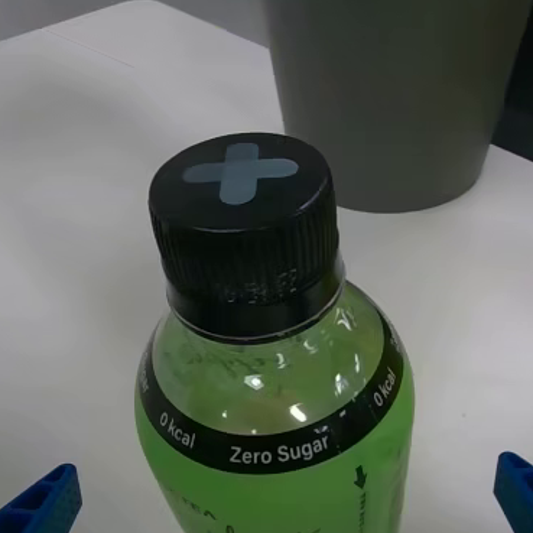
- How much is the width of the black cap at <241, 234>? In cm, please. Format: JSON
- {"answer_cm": 2.8}
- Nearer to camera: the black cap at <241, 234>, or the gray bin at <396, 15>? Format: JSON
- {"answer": "black cap"}
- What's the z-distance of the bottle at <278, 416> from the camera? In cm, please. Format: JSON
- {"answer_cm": 10.1}
